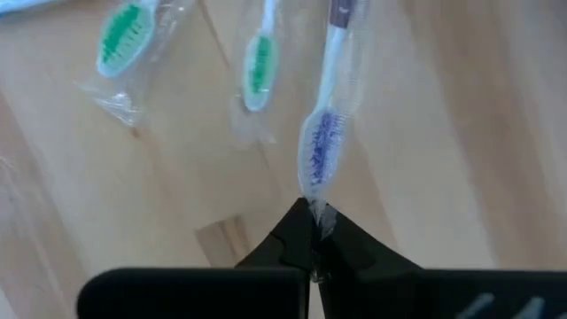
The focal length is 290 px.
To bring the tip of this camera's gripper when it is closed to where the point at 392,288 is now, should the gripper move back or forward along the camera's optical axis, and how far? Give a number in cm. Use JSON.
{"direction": "back", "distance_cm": 6.7}

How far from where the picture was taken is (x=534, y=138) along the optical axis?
138 mm

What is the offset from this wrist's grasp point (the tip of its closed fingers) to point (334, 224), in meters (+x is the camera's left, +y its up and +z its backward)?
(-0.004, 0.001, 0.028)

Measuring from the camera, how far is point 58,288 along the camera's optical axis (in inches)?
5.19

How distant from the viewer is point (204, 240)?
13.4 cm

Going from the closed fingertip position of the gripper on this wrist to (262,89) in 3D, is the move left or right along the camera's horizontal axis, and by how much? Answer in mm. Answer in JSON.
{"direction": "left", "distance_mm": 19}

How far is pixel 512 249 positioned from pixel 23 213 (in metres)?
0.23

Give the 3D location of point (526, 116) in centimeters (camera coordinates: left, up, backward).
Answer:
(-11.6, 2.1, -13.7)

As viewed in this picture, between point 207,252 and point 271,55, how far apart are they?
9.3cm

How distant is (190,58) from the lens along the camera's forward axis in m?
0.12

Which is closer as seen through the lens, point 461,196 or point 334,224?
point 334,224

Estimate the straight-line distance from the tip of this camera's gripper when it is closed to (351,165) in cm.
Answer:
3.7

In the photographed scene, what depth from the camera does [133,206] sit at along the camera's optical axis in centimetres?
13.0

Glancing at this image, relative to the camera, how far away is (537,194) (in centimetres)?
14.2

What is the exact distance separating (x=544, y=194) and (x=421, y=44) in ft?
0.32

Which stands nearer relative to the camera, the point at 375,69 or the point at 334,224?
the point at 334,224

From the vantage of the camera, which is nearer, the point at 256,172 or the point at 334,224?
the point at 334,224

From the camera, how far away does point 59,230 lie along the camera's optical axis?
129mm

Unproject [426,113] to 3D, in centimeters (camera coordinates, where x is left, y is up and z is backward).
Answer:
(-6.7, 2.2, -13.4)

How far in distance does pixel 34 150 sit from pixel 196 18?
0.299 ft

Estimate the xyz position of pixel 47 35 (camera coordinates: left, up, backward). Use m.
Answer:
(0.099, 0.053, -0.120)

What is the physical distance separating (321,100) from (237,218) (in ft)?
0.22

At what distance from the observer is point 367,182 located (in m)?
0.14

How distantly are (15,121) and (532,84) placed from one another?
0.23 m

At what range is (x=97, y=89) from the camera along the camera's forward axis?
12.4cm
